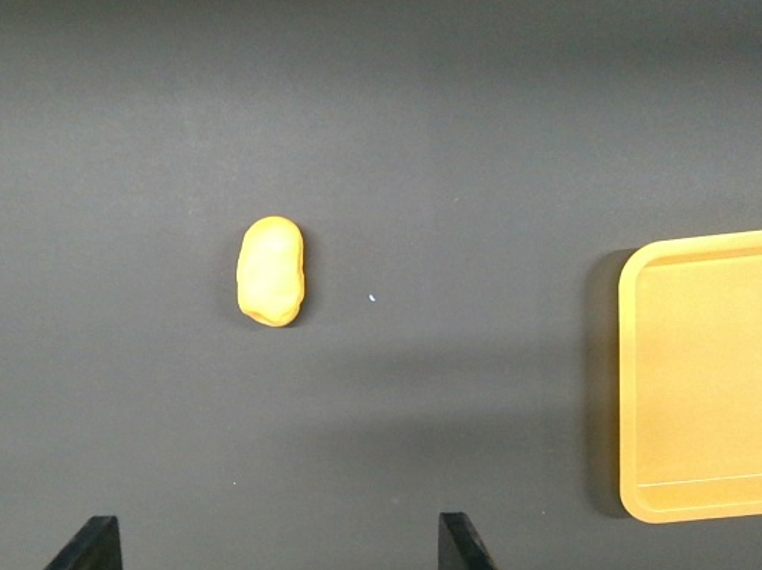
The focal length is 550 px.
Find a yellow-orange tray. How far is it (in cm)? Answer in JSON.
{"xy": [688, 292], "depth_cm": 49.2}
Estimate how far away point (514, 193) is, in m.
0.483
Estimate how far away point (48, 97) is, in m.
0.474
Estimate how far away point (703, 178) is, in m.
0.478
